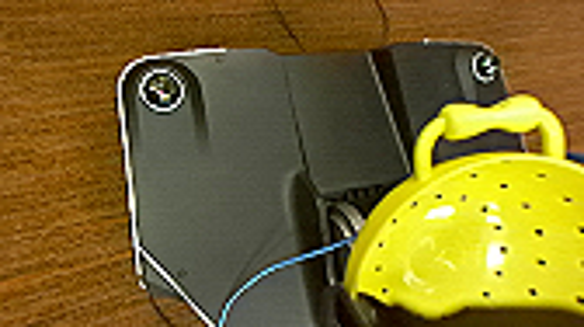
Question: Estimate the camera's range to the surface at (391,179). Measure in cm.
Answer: 50.5 cm

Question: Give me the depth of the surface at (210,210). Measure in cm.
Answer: 40.3 cm

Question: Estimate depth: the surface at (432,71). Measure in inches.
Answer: 21.2 in

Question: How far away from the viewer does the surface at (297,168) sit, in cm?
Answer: 43.8 cm

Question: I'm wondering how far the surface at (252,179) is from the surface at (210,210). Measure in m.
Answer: 0.067 m

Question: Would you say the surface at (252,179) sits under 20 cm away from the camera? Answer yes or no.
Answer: No

